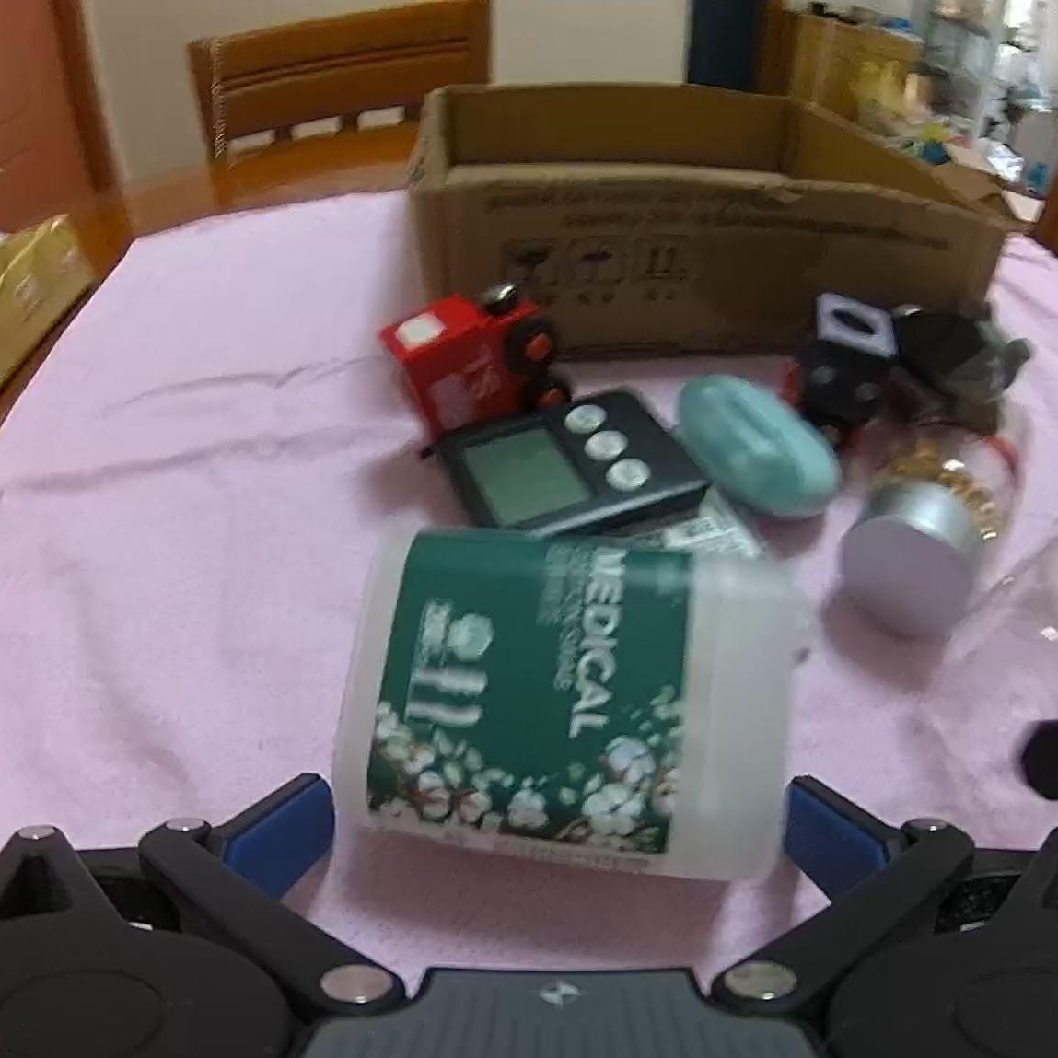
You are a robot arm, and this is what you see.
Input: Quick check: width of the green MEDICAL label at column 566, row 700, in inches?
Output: 2.1 inches
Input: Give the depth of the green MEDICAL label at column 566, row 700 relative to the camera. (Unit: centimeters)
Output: 11.6 centimeters
